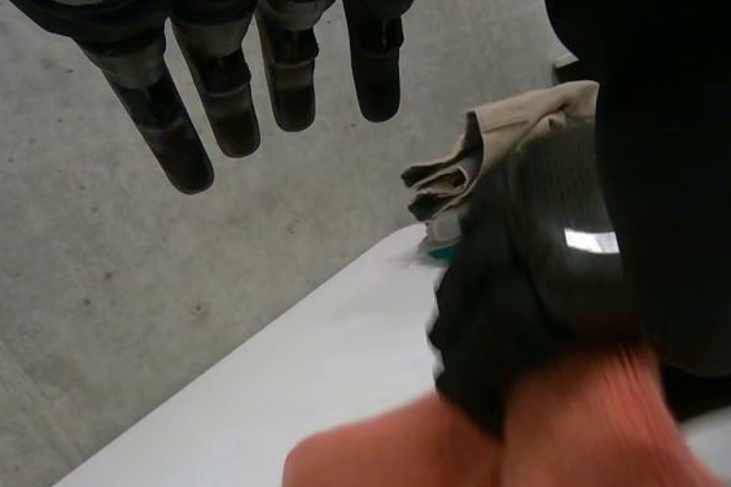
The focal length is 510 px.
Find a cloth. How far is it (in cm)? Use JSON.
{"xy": [442, 183], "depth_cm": 61.0}
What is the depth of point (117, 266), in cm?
60.8
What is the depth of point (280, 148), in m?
0.798
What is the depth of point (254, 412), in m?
0.504
